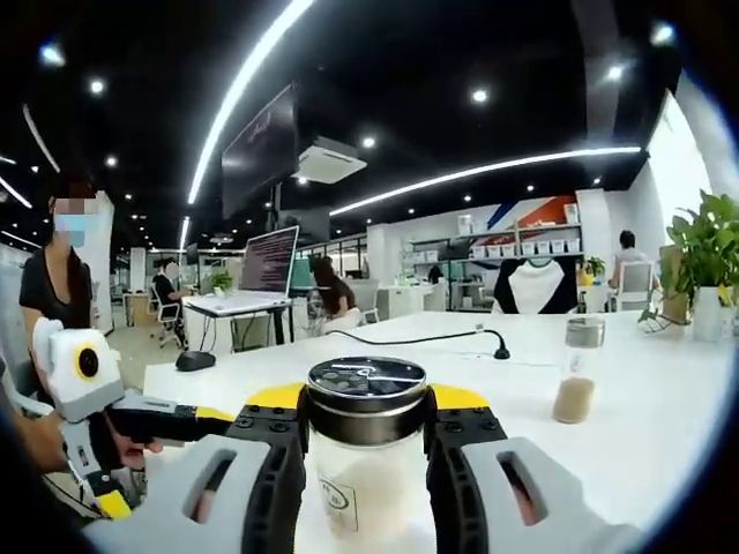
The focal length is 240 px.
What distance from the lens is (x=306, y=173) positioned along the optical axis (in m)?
3.24

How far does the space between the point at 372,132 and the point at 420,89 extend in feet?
3.28

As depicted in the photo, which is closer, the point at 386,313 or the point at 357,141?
the point at 357,141

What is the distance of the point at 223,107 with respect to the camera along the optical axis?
5.003 ft

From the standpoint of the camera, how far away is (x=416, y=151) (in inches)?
132.67

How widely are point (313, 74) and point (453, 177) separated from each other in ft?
8.88

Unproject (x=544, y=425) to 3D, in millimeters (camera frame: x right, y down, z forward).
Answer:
(206, 173, 188)

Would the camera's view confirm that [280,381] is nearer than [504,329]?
Yes

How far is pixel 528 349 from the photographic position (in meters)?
0.46

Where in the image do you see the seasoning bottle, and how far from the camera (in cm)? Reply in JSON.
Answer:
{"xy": [364, 457], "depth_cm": 8.2}

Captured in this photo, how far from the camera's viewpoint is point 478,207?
16.454 ft

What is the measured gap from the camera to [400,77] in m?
1.85

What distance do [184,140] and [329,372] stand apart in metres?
3.70

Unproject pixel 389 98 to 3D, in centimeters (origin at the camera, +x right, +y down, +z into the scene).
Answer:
(24.7, -200.2, 219.5)

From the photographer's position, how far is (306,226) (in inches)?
80.43

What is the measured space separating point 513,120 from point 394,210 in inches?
144.51

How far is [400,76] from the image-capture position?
6.027 ft

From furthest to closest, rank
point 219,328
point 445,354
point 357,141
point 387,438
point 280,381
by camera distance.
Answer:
point 357,141 → point 219,328 → point 445,354 → point 280,381 → point 387,438
